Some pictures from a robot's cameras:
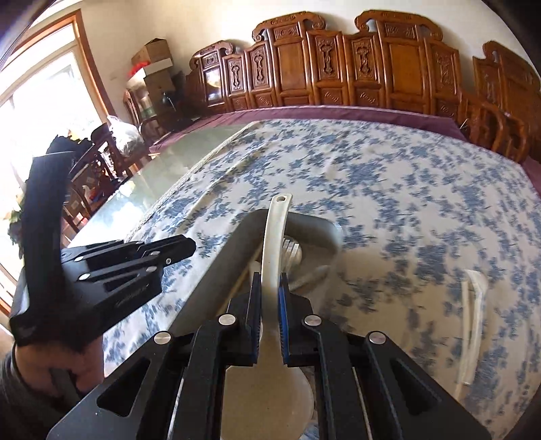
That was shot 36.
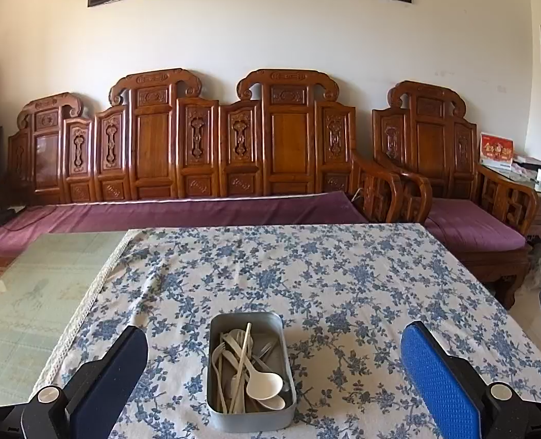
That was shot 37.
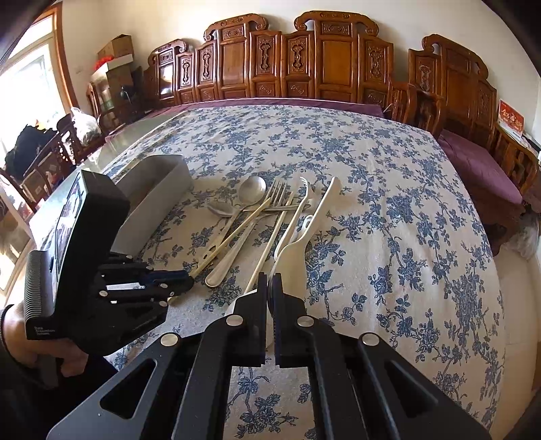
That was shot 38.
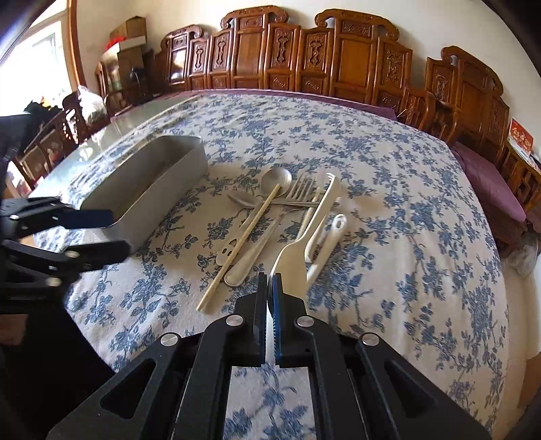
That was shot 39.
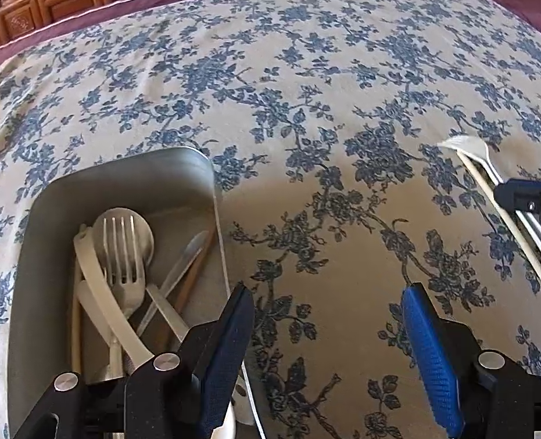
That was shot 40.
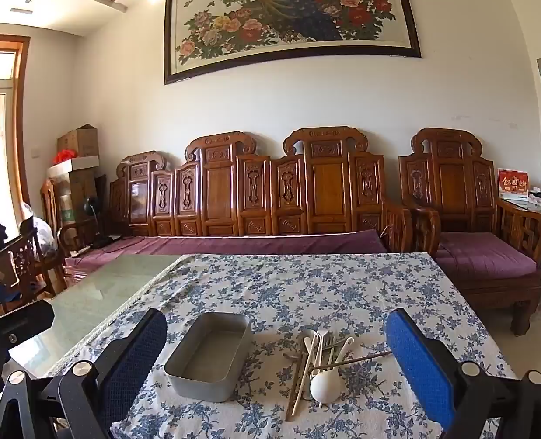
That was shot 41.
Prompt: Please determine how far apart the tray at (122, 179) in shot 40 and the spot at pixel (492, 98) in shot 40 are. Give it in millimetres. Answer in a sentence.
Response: The segment joining the tray at (122, 179) in shot 40 and the spot at pixel (492, 98) in shot 40 has a length of 344 millimeters.

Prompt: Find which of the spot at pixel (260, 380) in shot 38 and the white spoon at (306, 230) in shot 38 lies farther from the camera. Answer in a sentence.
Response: Looking at the spot at pixel (260, 380) in shot 38 and the white spoon at (306, 230) in shot 38, the one further back is the white spoon at (306, 230) in shot 38.

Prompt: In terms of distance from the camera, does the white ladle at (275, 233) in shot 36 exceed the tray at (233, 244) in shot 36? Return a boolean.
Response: false

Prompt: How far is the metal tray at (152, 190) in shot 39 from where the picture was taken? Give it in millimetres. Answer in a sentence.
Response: The z-distance from the camera to the metal tray at (152, 190) in shot 39 is 220 millimeters.

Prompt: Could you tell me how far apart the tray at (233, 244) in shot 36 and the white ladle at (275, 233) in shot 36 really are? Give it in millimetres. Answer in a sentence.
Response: The real-world distance between the tray at (233, 244) in shot 36 and the white ladle at (275, 233) in shot 36 is approximately 119 millimeters.

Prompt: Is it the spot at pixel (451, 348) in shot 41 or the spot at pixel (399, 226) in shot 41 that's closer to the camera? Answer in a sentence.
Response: Of the spot at pixel (451, 348) in shot 41 and the spot at pixel (399, 226) in shot 41, the shallower in depth is the spot at pixel (451, 348) in shot 41.

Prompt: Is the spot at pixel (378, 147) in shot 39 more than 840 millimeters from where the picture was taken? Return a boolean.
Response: false

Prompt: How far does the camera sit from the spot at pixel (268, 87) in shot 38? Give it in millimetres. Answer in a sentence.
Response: The image puts the spot at pixel (268, 87) in shot 38 at a depth of 1140 millimeters.

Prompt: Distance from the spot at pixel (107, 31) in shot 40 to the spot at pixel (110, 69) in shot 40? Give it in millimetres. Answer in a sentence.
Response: From the spot at pixel (110, 69) in shot 40 to the spot at pixel (107, 31) in shot 40 it is 162 millimeters.

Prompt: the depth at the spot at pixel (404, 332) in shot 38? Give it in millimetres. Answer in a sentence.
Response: Looking through the camera, the spot at pixel (404, 332) in shot 38 is about 158 millimeters away.

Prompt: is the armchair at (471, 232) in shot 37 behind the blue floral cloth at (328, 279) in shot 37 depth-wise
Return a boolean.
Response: true

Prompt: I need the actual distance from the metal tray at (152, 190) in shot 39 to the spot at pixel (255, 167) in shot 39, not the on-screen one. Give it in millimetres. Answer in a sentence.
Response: A straight line from the metal tray at (152, 190) in shot 39 to the spot at pixel (255, 167) in shot 39 would be 164 millimeters long.

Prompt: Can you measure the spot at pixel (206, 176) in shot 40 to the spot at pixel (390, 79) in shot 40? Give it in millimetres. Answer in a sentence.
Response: The real-world distance between the spot at pixel (206, 176) in shot 40 and the spot at pixel (390, 79) in shot 40 is approximately 222 millimeters.

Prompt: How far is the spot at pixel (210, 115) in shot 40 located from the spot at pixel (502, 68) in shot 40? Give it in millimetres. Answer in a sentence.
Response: A straight line from the spot at pixel (210, 115) in shot 40 to the spot at pixel (502, 68) in shot 40 would be 345 millimeters long.

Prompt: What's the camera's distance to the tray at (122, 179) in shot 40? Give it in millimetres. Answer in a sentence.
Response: The tray at (122, 179) in shot 40 appears at a camera distance of 210 millimeters.

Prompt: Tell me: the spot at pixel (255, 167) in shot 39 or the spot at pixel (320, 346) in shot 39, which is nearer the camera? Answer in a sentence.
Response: Of the spot at pixel (255, 167) in shot 39 and the spot at pixel (320, 346) in shot 39, nearest the camera position is the spot at pixel (320, 346) in shot 39.

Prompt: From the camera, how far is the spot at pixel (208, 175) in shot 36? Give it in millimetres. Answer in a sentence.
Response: The depth at the spot at pixel (208, 175) in shot 36 is 466 millimeters.

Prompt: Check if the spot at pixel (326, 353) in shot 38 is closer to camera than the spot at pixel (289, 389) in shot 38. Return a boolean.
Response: true

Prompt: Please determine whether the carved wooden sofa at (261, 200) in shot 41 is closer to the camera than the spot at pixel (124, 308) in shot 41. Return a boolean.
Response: false

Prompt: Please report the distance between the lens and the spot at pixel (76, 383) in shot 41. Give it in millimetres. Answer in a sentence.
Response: The image puts the spot at pixel (76, 383) in shot 41 at a depth of 55 millimeters.

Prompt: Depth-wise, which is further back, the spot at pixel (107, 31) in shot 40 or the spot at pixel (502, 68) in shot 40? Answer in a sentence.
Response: Of the pair the spot at pixel (107, 31) in shot 40 and the spot at pixel (502, 68) in shot 40, the one farther out is the spot at pixel (107, 31) in shot 40.

